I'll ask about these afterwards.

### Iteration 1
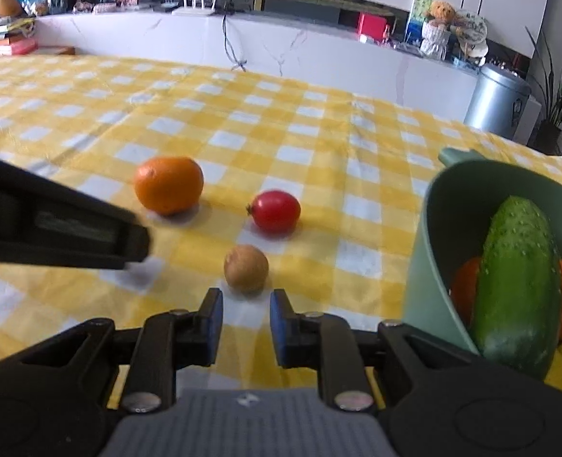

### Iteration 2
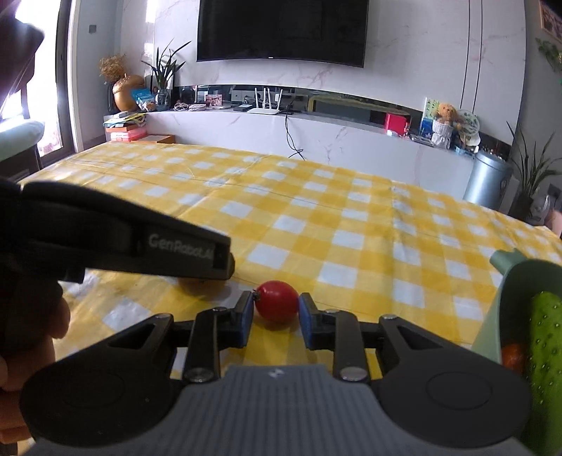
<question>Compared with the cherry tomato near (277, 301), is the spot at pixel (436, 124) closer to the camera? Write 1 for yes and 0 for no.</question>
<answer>0</answer>
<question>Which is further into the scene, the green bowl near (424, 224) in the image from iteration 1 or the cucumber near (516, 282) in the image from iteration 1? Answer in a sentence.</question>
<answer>I'd go with the green bowl.</answer>
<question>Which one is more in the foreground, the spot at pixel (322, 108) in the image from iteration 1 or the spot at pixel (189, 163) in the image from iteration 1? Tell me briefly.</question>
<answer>The spot at pixel (189, 163) in the image from iteration 1.</answer>
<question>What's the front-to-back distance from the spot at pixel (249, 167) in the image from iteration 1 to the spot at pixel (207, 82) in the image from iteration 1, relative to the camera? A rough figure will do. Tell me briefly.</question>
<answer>Approximately 139 mm.</answer>
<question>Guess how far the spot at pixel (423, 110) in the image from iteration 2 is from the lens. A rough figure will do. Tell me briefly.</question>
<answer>Looks like 1399 mm.</answer>
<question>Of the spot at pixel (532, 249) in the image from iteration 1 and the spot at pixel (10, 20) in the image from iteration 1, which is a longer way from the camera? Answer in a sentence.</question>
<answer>The spot at pixel (10, 20) in the image from iteration 1 is the farther one.</answer>
